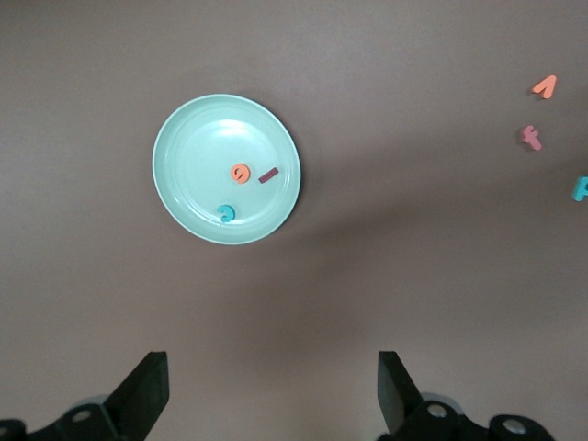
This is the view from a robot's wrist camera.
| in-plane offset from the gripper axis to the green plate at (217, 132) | Left: 9.5 cm / up: 15.6 cm |
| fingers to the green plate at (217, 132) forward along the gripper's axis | 31.8 cm |
